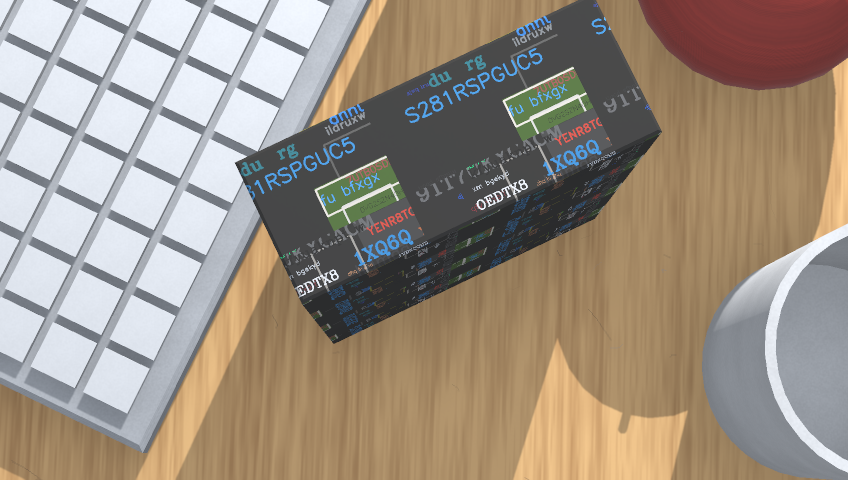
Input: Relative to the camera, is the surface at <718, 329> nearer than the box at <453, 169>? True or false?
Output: False.
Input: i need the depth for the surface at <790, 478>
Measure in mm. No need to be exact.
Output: Approx. 609 millimeters.
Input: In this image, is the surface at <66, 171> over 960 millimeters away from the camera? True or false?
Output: False.
